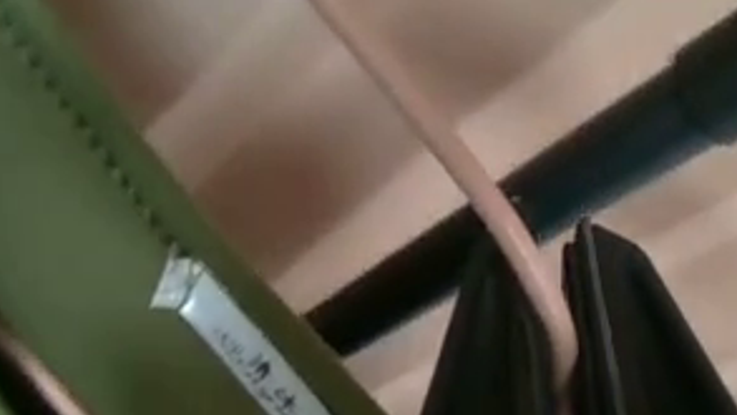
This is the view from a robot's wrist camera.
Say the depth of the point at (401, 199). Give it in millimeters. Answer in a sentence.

It's roughly 589 mm from the lens.

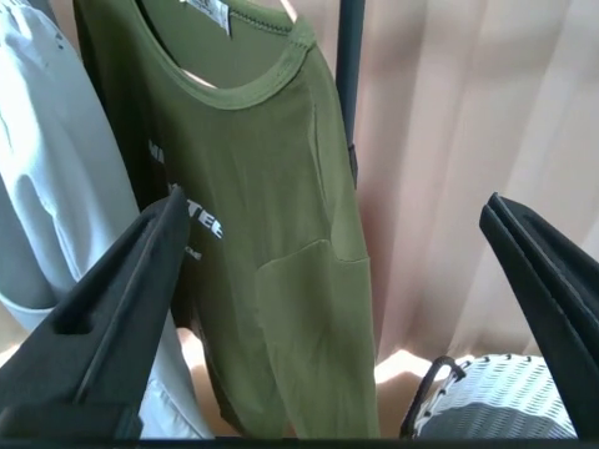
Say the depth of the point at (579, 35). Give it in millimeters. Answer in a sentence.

It's roughly 550 mm from the lens.

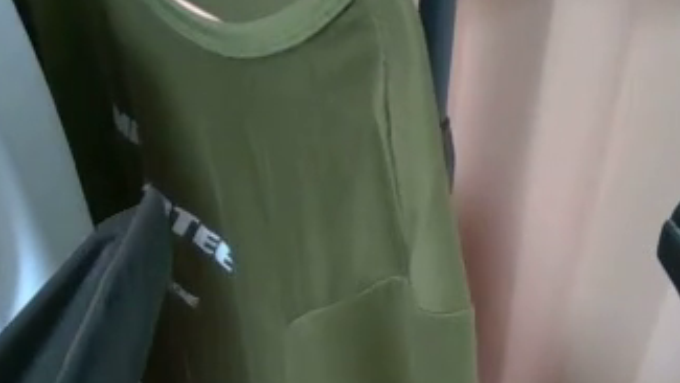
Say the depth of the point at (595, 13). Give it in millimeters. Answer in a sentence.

It's roughly 598 mm from the lens.

